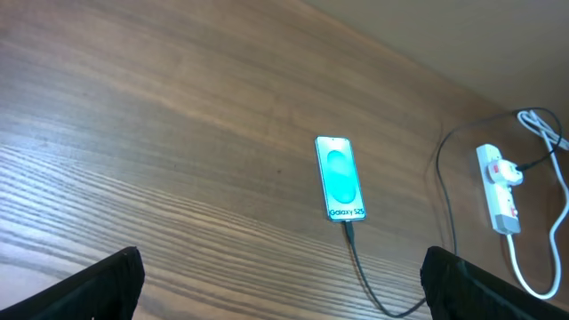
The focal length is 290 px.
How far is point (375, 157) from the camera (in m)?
0.537
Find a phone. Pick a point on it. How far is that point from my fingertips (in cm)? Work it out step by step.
Where the fingertips would meet: pixel (282, 262), depth ≈ 9.5 cm
Phone: pixel (334, 155), depth ≈ 49.5 cm
Ahead = object depth − fingertip depth = 49.5 − 9.5 = 40.0 cm
Right of the fingertips ≈ 8.6 cm
Down from the fingertips ≈ -4.3 cm
Distance = √(ahead² + right² + down²) = √(40.0² + 8.6² + (-4.3)²) = 41.1 cm
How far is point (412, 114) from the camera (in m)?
0.636
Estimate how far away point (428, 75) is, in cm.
72.3
